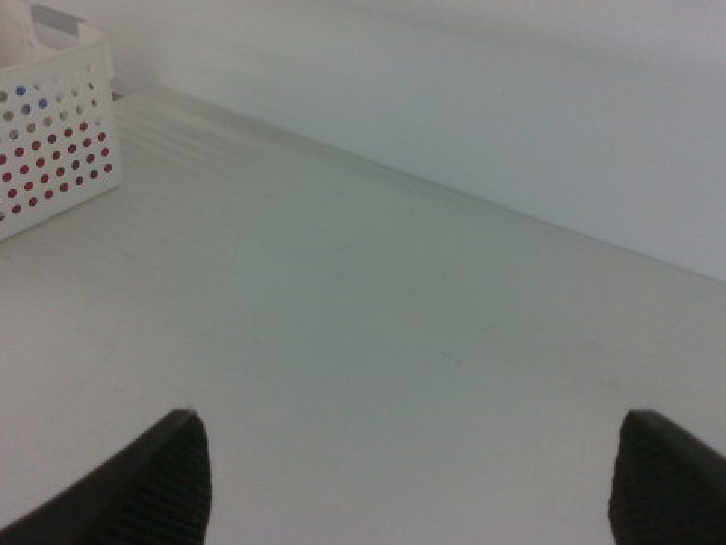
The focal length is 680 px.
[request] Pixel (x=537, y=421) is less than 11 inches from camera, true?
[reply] no
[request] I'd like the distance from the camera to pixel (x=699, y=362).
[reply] 50.1 centimeters
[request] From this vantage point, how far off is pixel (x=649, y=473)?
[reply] 10.3 centimeters
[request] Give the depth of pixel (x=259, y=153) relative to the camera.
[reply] 75.2 centimeters
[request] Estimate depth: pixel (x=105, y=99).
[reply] 63.1 centimeters
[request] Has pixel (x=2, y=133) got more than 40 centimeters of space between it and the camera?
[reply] yes
